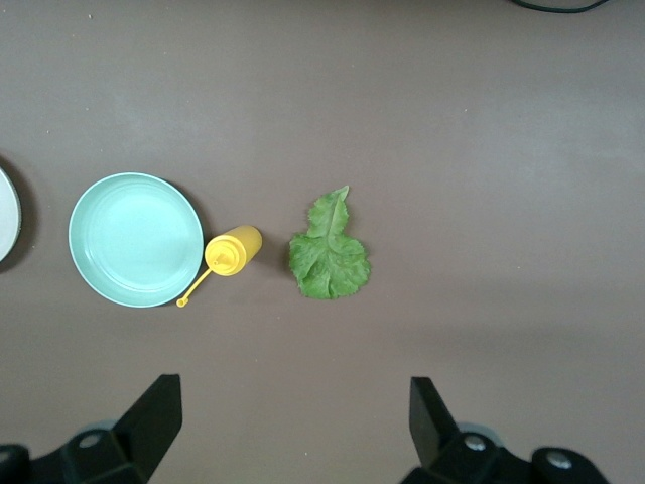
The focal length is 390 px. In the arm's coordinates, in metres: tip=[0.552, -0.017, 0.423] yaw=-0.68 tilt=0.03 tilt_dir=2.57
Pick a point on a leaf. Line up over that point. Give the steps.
Leaf: pixel (330, 266)
Spot straight below the gripper: (322, 251)
Offset right in the image ≈ 0.010 m
Offset up in the image ≈ -0.024 m
Image right, in the arm's axes = (cos(yaw), sin(yaw)) = (cos(-0.68), sin(-0.68)) = (0.778, -0.629)
Image up, in the arm's axes = (-sin(yaw), cos(yaw)) = (0.629, 0.778)
Move = offset right × image right + offset up × image up = 0.010 × (0.778, -0.629) + (-0.024) × (0.629, 0.778) = (-0.007, -0.025) m
Goal = tip + move = (0.552, -0.017) + (-0.007, -0.025) = (0.545, -0.042) m
Distance to move = √((-0.007)² + (-0.025)²) = 0.026 m
Lined up before moving (within 0.02 m)? 0.026 ≥ 0.02, so no
